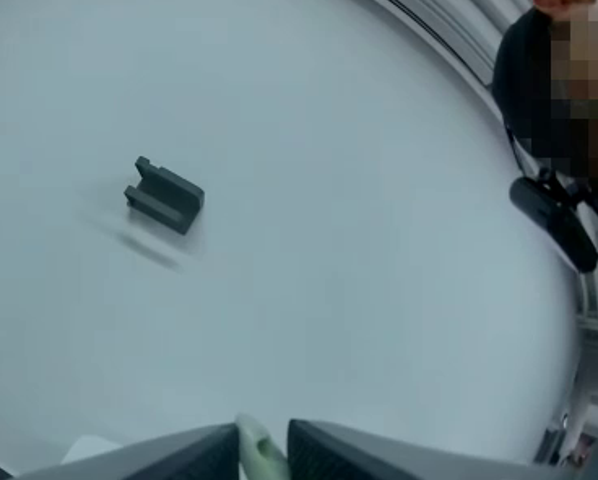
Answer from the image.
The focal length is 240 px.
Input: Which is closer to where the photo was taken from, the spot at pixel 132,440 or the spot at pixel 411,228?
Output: The spot at pixel 132,440.
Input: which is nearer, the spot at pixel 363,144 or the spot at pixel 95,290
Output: The spot at pixel 95,290.
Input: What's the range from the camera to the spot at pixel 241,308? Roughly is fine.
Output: 24 inches.
